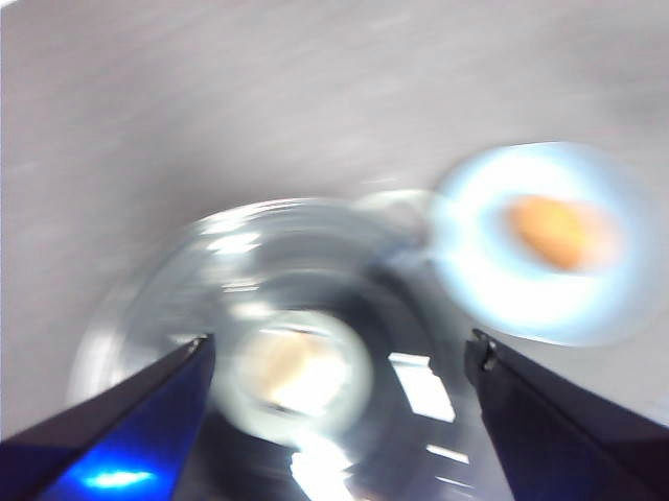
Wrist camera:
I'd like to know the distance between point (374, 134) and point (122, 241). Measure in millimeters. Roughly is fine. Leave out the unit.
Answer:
279
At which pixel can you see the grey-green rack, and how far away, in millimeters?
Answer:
not visible
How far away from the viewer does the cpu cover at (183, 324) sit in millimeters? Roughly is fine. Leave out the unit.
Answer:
not found
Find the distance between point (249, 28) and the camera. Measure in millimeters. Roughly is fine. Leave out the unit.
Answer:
550
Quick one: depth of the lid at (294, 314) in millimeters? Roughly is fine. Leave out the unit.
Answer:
265
